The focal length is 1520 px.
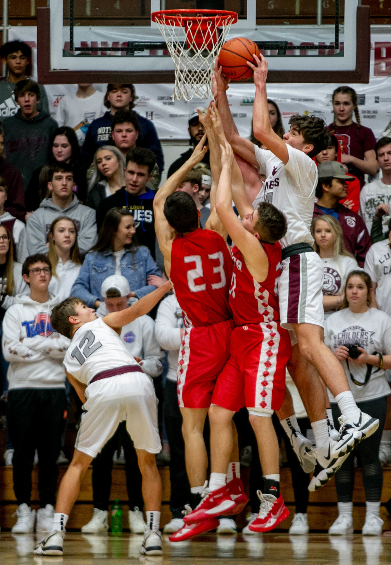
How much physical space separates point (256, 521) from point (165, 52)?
15.5 ft

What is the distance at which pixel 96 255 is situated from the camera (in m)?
14.8

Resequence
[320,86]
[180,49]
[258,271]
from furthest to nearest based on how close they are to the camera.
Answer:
[320,86] > [180,49] > [258,271]

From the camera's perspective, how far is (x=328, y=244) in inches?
573

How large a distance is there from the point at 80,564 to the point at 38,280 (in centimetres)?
453

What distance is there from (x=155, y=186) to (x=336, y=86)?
396cm

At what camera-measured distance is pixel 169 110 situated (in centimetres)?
2005

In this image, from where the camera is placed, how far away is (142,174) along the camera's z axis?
50.8 feet

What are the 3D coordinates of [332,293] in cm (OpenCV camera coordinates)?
(130, 10, 1445)

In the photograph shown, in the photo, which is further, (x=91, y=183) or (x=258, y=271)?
(x=91, y=183)

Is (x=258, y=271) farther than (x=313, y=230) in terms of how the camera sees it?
No

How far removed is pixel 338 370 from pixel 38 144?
802cm

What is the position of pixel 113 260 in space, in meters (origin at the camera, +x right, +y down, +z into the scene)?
(-0.79, -0.21, 14.74)

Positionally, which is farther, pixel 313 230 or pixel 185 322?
pixel 313 230

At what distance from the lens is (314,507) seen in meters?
14.0

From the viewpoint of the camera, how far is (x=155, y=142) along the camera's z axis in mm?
17453

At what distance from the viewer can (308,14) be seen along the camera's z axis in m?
13.8

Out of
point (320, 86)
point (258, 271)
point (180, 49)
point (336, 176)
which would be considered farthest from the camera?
point (320, 86)

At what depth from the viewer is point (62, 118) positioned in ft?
64.5

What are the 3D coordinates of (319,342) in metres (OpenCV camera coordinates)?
(0.85, 0.41, 10.41)

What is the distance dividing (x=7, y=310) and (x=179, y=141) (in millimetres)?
6533

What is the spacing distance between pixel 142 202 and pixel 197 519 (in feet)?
19.4

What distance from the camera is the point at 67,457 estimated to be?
14820 millimetres
